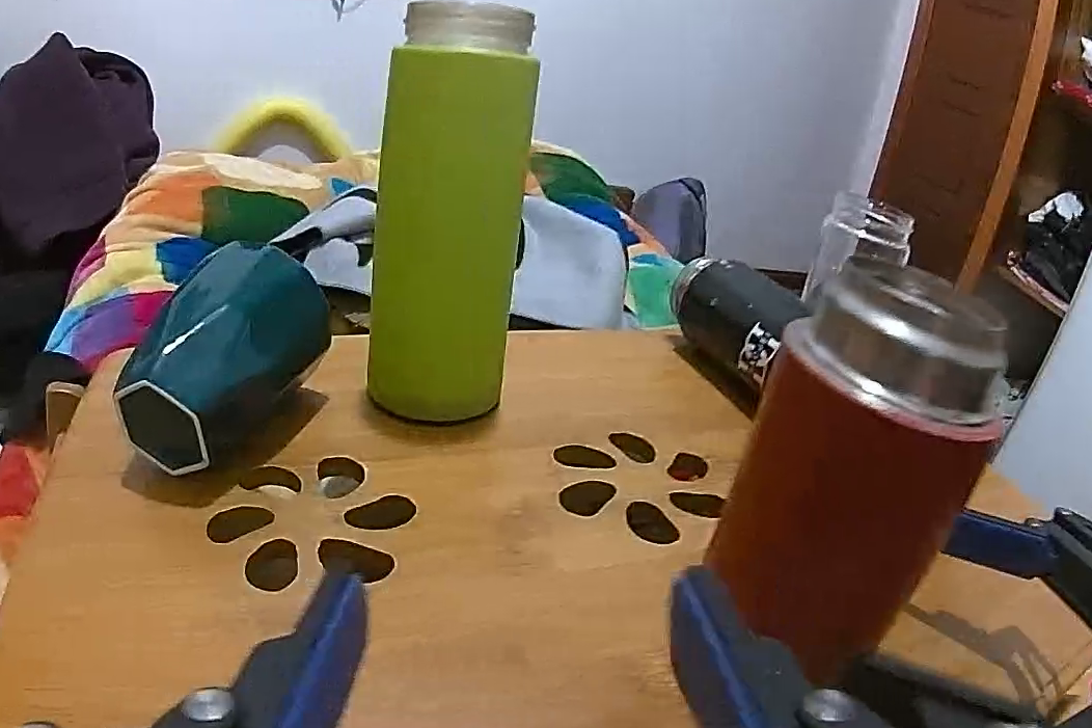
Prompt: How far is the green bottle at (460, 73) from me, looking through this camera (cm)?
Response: ~21.4 centimeters

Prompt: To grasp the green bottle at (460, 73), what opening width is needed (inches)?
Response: ~2.3 inches

